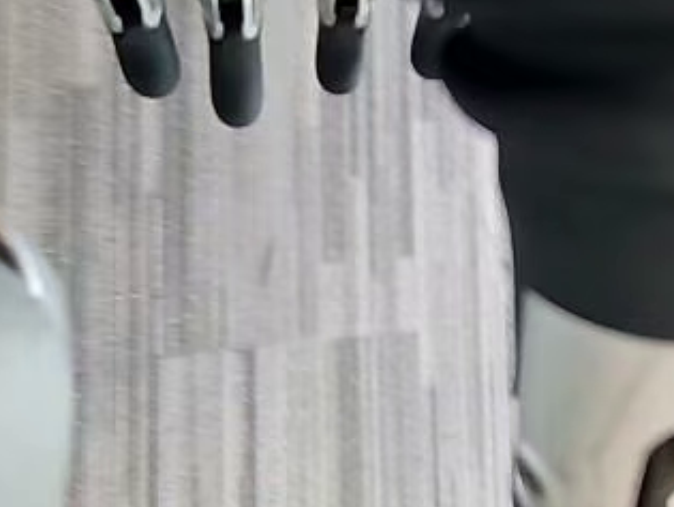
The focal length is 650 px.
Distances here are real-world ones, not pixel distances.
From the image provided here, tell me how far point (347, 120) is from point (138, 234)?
0.262 metres

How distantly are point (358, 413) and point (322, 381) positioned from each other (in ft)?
0.193

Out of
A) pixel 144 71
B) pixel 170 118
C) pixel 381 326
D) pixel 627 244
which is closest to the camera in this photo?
pixel 627 244

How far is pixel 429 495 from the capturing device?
743 mm

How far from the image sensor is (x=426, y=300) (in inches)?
29.35

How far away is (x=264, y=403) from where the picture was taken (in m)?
0.620

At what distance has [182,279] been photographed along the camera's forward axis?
1.870 ft

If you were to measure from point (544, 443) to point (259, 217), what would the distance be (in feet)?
1.784

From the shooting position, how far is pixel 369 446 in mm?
697

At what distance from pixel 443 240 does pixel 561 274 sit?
0.697 metres

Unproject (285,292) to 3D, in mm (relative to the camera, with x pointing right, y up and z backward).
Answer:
(-51, -37, -637)

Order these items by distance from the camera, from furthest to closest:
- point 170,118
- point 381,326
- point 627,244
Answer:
1. point 381,326
2. point 170,118
3. point 627,244

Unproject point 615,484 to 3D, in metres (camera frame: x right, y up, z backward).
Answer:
(0.035, -0.029, -0.086)

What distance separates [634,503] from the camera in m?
0.087

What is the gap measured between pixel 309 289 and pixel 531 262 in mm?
582

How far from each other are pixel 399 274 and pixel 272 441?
22.4 centimetres

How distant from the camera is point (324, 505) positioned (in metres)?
0.660

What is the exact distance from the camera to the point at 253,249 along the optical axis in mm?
615

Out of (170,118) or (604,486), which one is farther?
(170,118)

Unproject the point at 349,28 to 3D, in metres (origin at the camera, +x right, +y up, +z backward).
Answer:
(0.003, 0.059, -0.169)

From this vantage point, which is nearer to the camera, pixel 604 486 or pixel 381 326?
pixel 604 486

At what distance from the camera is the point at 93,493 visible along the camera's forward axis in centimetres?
51.9

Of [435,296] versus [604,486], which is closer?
[604,486]
